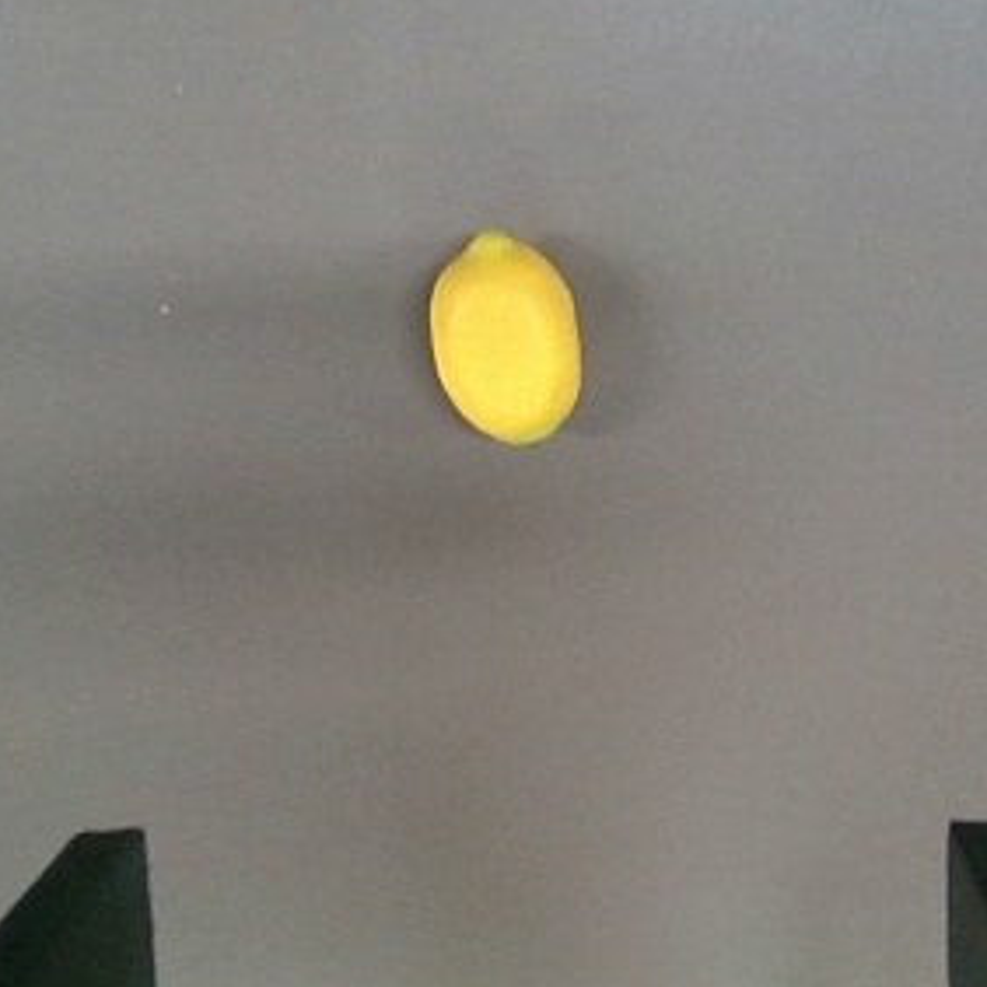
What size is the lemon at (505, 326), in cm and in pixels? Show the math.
True span ≈ 8.6 cm
Opposite edges: (505, 236), (505, 442)
Span in the image = 442 − 236 = 206 px
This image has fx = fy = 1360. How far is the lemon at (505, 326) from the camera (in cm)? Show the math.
Depth = focal length × true span ÷ span in the image = 1360 × 8.6 ÷ 206 = 56.8 cm
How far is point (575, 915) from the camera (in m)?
0.663
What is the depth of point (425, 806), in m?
0.653
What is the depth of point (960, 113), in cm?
58.1
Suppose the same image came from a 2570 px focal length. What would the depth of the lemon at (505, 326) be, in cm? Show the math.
Depth = focal length × true span ÷ span in the image = 2570 × 8.6 ÷ 206 = 107.3 cm
